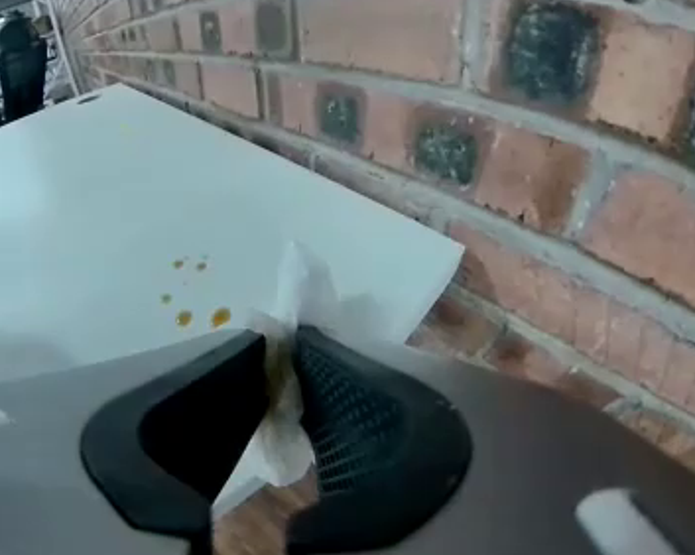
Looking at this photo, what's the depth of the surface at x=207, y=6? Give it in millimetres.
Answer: Approx. 181mm
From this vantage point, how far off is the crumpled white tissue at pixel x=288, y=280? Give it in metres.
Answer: Approx. 0.12m
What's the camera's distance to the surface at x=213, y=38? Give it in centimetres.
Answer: Approx. 20cm
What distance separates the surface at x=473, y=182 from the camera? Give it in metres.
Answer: Approx. 0.16m
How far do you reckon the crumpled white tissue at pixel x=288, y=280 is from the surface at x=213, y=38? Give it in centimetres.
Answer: Approx. 26cm
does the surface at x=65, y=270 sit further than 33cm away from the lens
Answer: No
